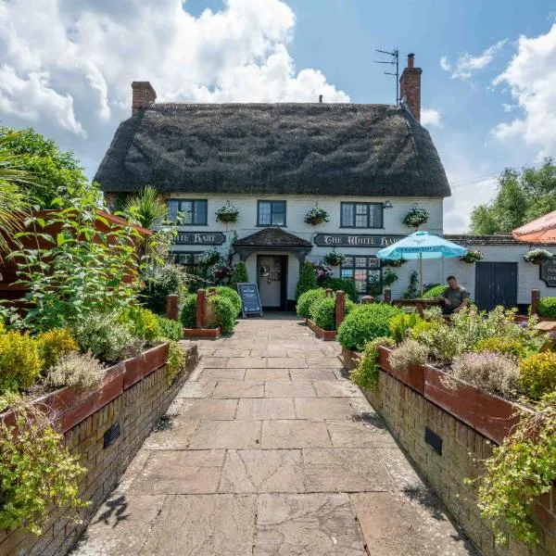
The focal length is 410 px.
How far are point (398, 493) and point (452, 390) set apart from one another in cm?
86

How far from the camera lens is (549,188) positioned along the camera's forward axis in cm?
3275

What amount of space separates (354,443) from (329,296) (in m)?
7.12

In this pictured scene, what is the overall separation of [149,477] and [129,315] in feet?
5.75

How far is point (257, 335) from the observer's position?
9.43 m

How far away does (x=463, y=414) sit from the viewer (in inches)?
101

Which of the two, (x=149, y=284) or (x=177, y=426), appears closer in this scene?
(x=177, y=426)

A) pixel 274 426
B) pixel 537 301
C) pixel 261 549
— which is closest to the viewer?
pixel 261 549

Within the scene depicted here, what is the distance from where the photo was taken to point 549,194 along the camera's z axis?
3166 centimetres

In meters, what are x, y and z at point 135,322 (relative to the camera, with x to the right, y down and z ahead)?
(-1.51, 0.47, 4.34)

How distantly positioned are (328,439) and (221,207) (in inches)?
542

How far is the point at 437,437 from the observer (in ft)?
9.68

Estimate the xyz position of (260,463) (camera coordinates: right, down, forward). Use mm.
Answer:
(-139, 1503, 3301)

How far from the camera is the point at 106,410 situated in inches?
115

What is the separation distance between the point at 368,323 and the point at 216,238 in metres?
11.7

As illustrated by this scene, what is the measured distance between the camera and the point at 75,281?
366 cm

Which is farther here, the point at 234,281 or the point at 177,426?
the point at 234,281

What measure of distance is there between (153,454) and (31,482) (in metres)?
1.86

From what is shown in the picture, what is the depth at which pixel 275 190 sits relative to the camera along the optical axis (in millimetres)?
16484

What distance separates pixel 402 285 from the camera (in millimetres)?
16406

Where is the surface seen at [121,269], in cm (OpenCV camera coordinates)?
(-167, -9, 436)

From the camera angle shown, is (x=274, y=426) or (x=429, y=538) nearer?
(x=429, y=538)

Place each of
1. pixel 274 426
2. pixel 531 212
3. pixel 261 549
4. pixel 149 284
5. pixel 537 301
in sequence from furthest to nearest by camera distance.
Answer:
pixel 531 212 → pixel 537 301 → pixel 149 284 → pixel 274 426 → pixel 261 549
